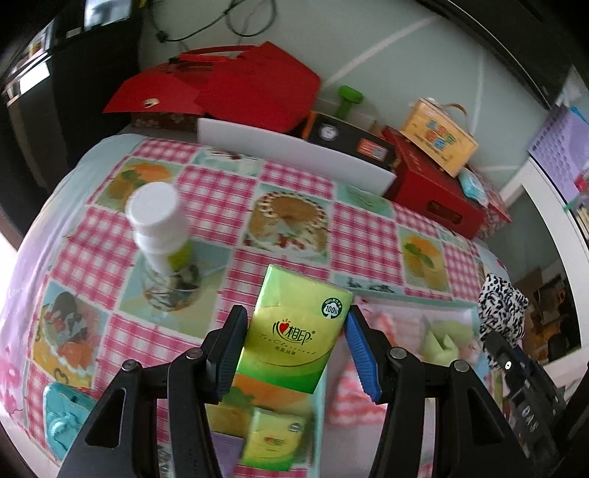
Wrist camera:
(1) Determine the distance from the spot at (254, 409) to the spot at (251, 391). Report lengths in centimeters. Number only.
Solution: 2.0
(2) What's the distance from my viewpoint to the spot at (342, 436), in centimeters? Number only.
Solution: 18.1
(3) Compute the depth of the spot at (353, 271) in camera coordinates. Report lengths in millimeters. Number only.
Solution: 299
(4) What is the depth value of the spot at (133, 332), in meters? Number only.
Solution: 0.188
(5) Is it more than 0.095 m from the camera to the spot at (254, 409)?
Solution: Yes.
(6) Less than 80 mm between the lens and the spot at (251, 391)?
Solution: No.
